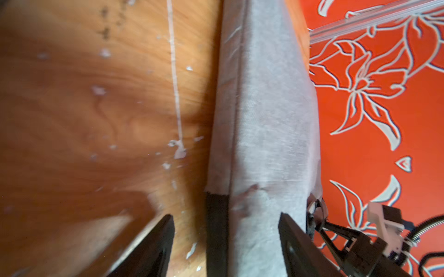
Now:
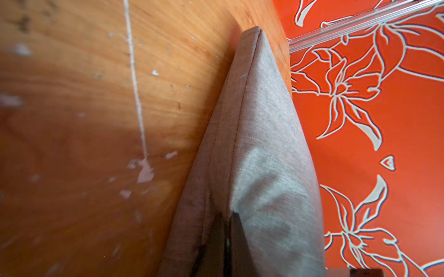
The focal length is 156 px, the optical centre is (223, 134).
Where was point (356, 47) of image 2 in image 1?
[383, 40]
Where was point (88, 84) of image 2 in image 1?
[144, 78]
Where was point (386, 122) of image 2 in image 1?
[407, 122]
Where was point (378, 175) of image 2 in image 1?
[392, 175]
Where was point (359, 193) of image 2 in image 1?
[370, 191]
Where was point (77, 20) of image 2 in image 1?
[137, 27]
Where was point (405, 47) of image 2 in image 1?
[439, 42]
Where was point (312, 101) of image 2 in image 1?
[329, 96]
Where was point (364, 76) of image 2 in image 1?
[388, 72]
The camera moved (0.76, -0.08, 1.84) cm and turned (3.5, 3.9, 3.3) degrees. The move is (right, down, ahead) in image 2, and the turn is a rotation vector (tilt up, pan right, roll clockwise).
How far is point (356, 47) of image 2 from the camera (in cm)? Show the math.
In image 1: (383, 40)
Lens distortion: small, but non-square pixels can throw off triangulation
Depth ≈ 53.0 cm
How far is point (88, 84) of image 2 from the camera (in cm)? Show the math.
In image 1: (144, 78)
Lens distortion: small
Without the rotation = (144, 78) rotated by (-3.5, -3.9, -3.3) degrees = (129, 92)
Parallax in x = 129 - 88 = 41 px
Pixels from centre = 129 - 223 = -94 px
Depth = (focal length * move right - pixels from centre * move ahead) / parallax = (156 * 0.76 - (-94) * 1.84) / 41 = (118.56 - (-172.96)) / 41 = 291.52 / 41 = 7.1 cm
